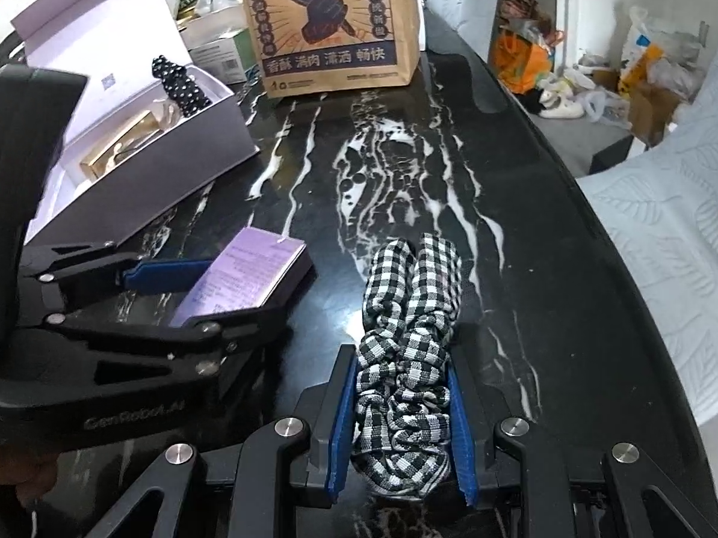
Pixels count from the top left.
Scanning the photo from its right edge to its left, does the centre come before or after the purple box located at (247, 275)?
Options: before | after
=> before
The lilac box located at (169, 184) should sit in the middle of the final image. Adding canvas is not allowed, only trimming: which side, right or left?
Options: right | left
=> right
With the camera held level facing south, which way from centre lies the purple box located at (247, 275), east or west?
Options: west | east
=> east
